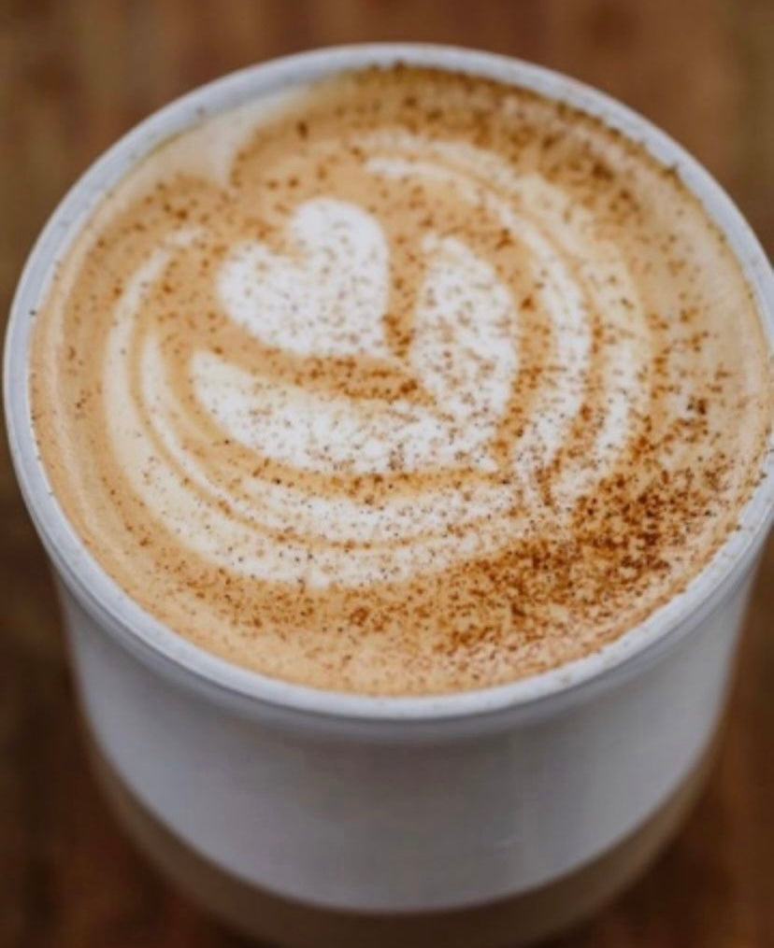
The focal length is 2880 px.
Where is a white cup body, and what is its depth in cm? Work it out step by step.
Location: (404, 777)
Edges: (124, 782), (698, 758)
Size in the image = sqrt((698 - 124)^2 + (782 - 758)^2) = 575 px
Physical size ≈ 7.0 cm
Depth = focal length * physical size / size in the image = 2880 * 7.0 / 575 = 35.1 cm
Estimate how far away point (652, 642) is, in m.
0.33
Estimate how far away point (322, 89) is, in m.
0.39
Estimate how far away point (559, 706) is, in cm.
33.1
